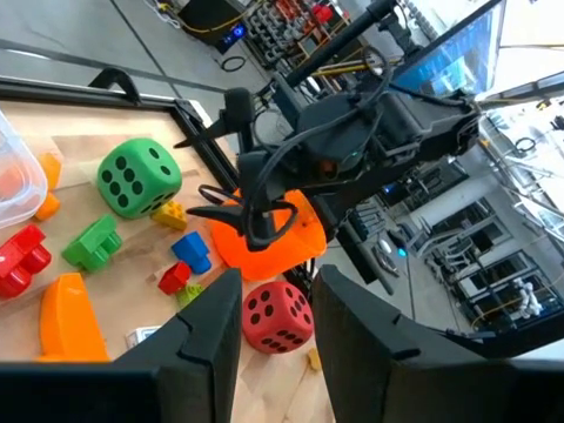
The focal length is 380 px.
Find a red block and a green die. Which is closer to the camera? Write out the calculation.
Red block: at (1, 275), depth ≈ 30.4 cm
Green die: at (138, 172), depth ≈ 46.8 cm
Compare the depths: 30.4 < 46.8
Closer: red block
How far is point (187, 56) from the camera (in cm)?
423.4
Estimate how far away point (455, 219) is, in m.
5.17
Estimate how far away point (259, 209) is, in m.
0.40
